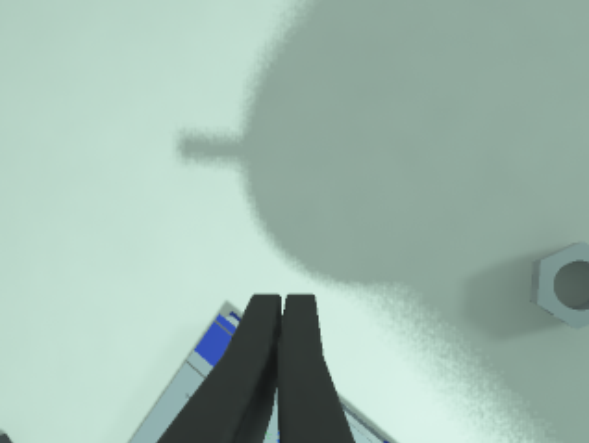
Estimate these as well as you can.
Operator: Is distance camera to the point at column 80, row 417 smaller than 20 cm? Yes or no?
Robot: No
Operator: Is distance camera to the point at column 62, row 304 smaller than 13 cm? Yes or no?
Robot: No
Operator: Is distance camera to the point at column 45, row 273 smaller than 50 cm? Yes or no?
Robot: Yes
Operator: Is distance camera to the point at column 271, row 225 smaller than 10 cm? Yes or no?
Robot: No
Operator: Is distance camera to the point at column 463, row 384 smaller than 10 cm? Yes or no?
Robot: No
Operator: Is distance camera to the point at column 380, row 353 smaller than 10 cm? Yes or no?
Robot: No
